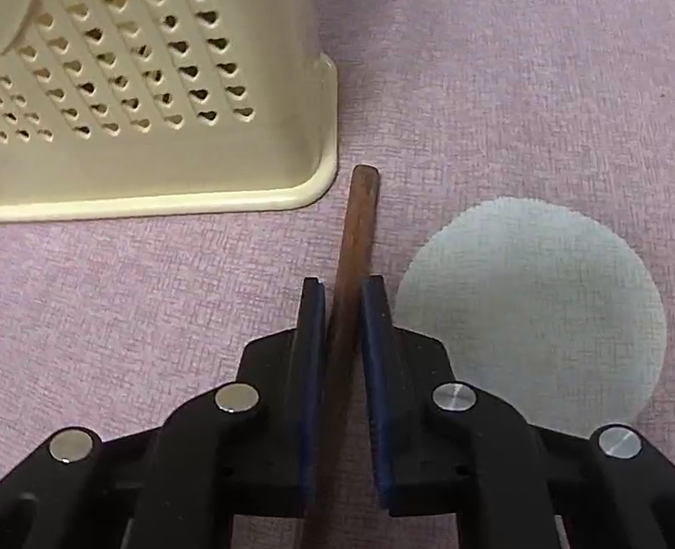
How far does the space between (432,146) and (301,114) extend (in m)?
0.045

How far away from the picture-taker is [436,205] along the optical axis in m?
0.145

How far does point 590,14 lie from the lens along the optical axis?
0.559ft

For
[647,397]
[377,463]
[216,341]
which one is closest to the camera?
[377,463]

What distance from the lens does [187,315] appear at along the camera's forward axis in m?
0.140

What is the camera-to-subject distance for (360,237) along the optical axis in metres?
0.141

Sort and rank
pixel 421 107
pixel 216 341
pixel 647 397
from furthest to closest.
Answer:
pixel 421 107
pixel 216 341
pixel 647 397

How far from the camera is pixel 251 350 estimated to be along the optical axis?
0.100 metres

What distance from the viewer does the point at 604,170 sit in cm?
14.1

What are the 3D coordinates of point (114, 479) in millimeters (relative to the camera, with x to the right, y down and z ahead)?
(-31, 31, 69)

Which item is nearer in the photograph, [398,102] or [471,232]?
[471,232]

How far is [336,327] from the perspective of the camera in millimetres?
131

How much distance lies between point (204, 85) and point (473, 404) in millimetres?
84

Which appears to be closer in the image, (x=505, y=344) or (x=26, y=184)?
(x=505, y=344)

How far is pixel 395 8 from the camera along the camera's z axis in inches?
7.21

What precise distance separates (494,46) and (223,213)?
0.352ft

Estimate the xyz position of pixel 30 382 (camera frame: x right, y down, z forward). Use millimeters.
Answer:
(-87, 35, 136)

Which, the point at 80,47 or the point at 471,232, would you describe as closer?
the point at 80,47

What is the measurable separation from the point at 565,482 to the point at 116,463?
64mm

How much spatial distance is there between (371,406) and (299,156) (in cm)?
7.4

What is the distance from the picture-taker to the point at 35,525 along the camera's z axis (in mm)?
55

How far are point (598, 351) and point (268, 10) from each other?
0.355 feet

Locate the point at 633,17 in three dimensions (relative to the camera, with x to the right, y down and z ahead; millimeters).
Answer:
(116, -93, 167)
